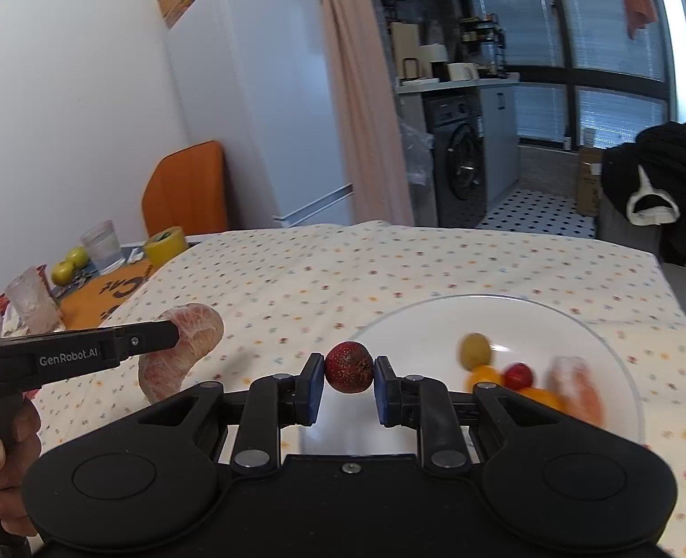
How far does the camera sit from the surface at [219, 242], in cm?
56.3 cm.
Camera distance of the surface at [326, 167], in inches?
44.2 in.
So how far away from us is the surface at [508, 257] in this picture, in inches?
13.9 in.
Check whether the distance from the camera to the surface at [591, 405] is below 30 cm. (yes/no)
Yes.
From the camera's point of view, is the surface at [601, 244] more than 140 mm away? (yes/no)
Yes.
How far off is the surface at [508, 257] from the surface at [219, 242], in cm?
46.2 cm.
